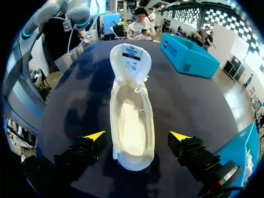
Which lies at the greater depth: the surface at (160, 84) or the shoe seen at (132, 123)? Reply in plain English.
It's the surface at (160, 84).
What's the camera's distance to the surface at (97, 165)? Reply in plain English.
The camera is 15.4 cm from the surface at (97, 165).
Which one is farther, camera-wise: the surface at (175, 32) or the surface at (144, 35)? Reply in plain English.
The surface at (175, 32), it's more distant.
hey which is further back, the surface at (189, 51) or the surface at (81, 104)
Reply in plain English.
the surface at (189, 51)
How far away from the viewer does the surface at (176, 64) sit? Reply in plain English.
Around 40.1 cm.
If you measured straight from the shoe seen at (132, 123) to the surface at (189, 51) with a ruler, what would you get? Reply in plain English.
It comes to 38.3 cm.
